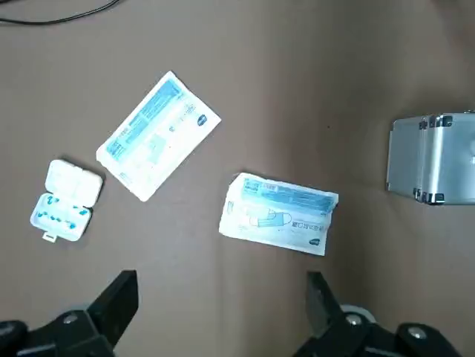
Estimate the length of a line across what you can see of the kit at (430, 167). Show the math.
True size ≈ 15.4 cm
Edge pixels: (430, 115), (430, 204)
Size in pixels = 204 - 115 = 89 px
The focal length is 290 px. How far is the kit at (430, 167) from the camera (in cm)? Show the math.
Distance from the camera = focal length · true size / size in pixels = 290 · 15.4 / 89 = 50.2 cm
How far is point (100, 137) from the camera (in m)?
0.61
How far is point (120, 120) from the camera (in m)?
0.61
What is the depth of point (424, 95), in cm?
62.4
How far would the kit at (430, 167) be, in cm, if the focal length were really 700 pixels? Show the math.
Distance from the camera = focal length · true size / size in pixels = 700 · 15.4 / 89 = 121.1 cm
